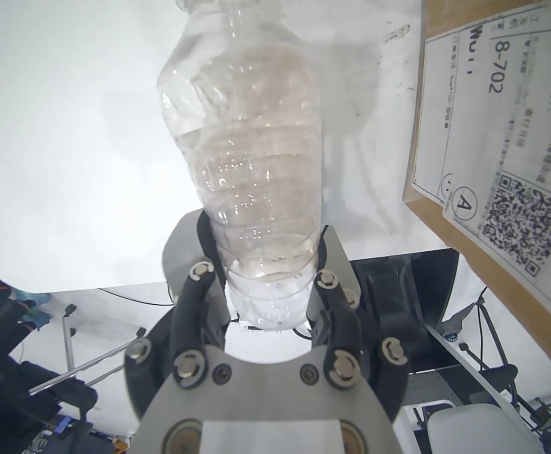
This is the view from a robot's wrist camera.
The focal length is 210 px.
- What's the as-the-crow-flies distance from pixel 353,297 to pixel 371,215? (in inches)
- About 3.4 in apart.
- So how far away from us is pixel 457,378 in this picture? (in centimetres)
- Depth: 49.0 cm.
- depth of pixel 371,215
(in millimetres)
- Close to 155 mm.
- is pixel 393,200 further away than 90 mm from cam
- Yes.
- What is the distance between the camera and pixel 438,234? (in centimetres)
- I'd estimate 10.8 cm.
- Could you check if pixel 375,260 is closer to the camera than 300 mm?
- No.
